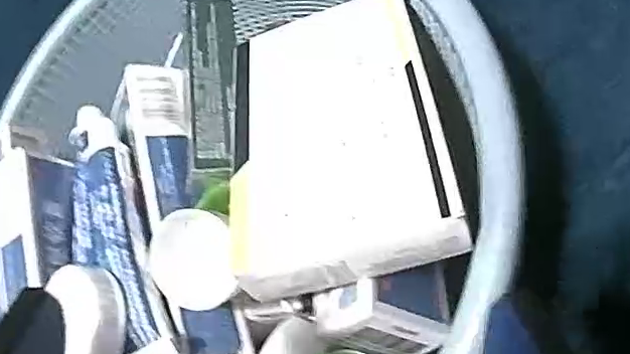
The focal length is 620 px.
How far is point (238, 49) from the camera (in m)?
0.23
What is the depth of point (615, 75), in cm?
21.8
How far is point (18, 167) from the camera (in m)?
0.23
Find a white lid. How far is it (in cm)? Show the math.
Pixel: (189, 250)
Endpoints: (185, 208), (196, 310)
Size in the image = √((196 − 185)² + (310 − 208)²) = 103 px
Real size ≈ 3.3 cm
Depth = focal length × real size ÷ size in the image = 620 × 3.3 ÷ 103 = 19.9 cm
